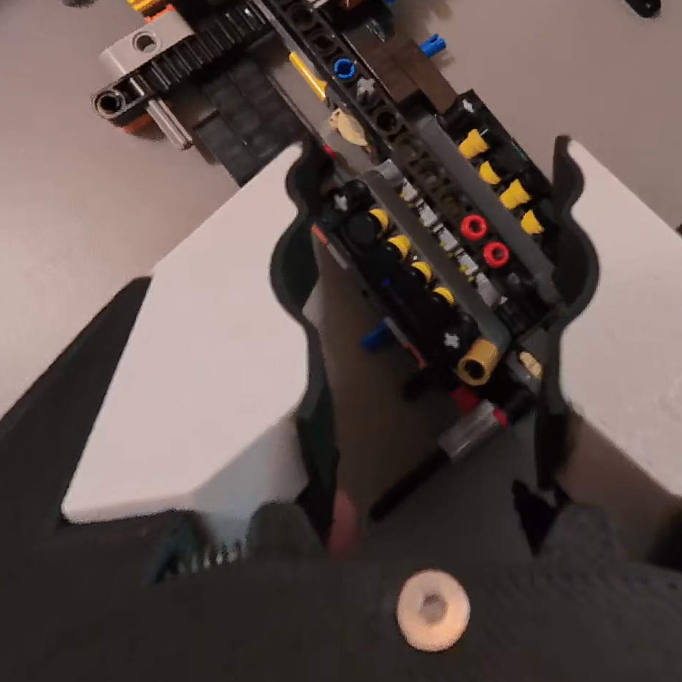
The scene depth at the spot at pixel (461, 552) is 16.6 cm.
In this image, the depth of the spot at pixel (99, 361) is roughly 8.6 cm.
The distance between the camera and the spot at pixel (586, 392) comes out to 7.2 cm.
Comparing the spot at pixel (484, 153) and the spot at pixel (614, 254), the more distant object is the spot at pixel (484, 153).
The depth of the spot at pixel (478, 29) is 16.2 cm.
